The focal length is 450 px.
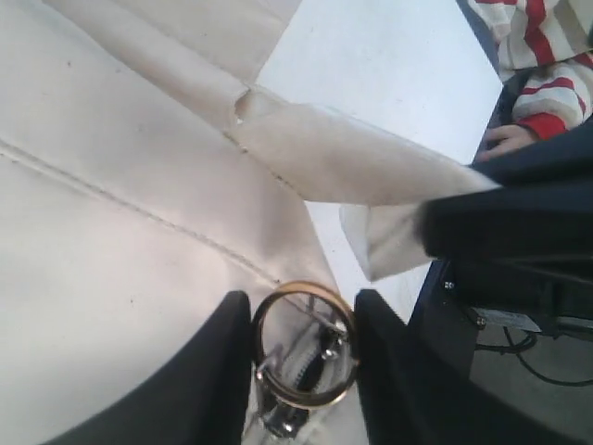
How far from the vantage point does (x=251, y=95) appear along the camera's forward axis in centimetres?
22.5

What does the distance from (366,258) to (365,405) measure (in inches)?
2.09

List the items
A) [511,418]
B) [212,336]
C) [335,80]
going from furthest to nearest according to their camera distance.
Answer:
[335,80]
[212,336]
[511,418]

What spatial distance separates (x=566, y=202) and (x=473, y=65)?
51.5cm

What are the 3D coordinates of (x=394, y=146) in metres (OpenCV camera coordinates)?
(0.026, -0.015, 0.121)

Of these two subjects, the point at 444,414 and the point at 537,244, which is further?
the point at 537,244

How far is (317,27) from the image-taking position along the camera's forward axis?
16.10 inches

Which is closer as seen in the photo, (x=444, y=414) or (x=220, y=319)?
(x=444, y=414)

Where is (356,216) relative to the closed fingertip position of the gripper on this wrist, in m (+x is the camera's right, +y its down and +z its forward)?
(0.018, -0.027, 0.026)

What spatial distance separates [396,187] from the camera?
0.126m

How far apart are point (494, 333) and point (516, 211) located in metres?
0.480

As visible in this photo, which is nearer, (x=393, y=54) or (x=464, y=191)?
(x=464, y=191)

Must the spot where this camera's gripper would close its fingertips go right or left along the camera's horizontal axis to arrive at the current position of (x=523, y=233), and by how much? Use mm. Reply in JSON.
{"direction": "right", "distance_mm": 56}

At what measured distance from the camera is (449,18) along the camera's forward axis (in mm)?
547

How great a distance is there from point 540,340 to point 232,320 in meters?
0.607

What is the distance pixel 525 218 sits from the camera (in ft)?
0.373

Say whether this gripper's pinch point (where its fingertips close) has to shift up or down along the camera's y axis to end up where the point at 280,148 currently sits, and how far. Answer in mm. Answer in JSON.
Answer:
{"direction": "up", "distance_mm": 48}

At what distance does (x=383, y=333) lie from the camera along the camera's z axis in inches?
3.58

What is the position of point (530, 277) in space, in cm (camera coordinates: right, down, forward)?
(21.5, 6.9, 42.1)

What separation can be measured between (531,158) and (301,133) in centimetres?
6.1

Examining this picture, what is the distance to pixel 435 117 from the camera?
1.679 ft

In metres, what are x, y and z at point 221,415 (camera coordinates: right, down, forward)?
(-0.011, 0.032, 0.069)

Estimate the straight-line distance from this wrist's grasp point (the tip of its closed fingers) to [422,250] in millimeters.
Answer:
42

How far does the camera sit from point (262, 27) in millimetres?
227

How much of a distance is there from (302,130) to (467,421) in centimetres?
8.8

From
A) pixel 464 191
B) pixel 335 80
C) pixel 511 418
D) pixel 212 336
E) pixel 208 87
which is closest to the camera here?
pixel 511 418

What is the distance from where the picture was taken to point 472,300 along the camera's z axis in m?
0.483
